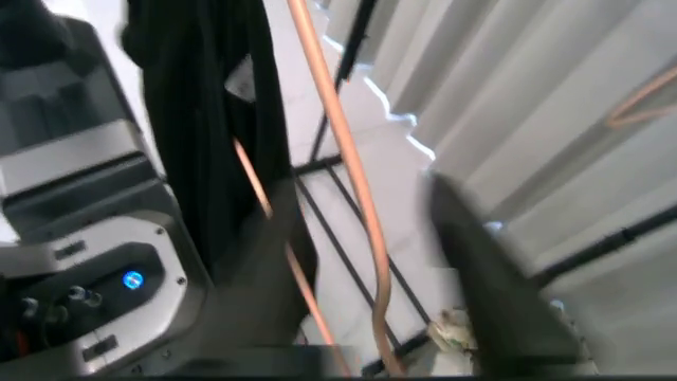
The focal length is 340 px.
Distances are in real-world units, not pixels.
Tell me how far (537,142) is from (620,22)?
0.34 meters

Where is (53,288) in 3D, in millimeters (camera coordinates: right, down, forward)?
(-273, 95, 326)

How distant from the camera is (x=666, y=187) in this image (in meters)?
0.77

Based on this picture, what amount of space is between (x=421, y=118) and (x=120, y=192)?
49.81 inches

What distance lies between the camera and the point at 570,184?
3.100 ft

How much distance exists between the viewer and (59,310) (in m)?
0.32

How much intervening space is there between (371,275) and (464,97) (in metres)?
0.72

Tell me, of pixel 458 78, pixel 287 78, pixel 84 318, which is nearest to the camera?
pixel 84 318

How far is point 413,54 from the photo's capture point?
1354 millimetres

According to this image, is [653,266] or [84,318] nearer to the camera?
[84,318]

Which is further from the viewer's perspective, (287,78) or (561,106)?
(287,78)

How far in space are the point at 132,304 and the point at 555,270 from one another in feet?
2.18

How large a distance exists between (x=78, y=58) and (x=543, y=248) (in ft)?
4.01

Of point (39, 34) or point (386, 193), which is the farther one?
point (386, 193)

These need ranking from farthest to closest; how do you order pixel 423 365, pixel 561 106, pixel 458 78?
1. pixel 458 78
2. pixel 561 106
3. pixel 423 365

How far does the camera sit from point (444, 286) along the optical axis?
47.96 inches

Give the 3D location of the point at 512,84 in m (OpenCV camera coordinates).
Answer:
(0.537, -0.322, 1.024)

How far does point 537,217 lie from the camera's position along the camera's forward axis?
3.444 ft

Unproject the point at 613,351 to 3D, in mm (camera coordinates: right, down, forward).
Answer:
(791, 460, 952)

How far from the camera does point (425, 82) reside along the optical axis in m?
1.40

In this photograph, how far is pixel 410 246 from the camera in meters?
1.28

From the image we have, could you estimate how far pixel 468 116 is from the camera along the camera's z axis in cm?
120.5

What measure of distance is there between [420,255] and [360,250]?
0.23 m
